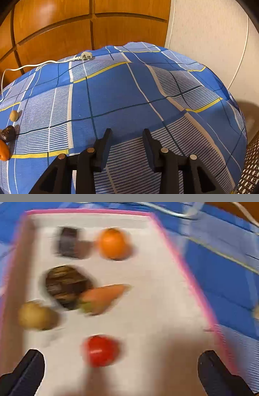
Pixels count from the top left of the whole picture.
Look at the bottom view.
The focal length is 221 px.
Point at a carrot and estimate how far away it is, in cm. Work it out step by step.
Location: (102, 296)
Edge pixels: (101, 287), (106, 310)
Size in pixels = sqrt((106 - 101)**2 + (310 - 287)**2) = 24 px
Actual size ~ 2.3 cm
Depth = focal length * actual size / size in pixels = 221 * 2.3 / 24 = 21.2 cm
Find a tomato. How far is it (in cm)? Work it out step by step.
Location: (101, 350)
Edge pixels: (84, 350), (119, 350)
Size in pixels = 119 - 84 = 35 px
Actual size ~ 2.8 cm
Depth = focal length * actual size / size in pixels = 221 * 2.8 / 35 = 17.7 cm
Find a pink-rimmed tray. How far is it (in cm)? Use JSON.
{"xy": [194, 285], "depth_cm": 22.7}
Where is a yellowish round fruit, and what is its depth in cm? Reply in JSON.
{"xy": [37, 315], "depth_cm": 17.7}
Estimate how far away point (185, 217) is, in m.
0.409
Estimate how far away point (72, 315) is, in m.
0.209
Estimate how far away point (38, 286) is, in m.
0.226
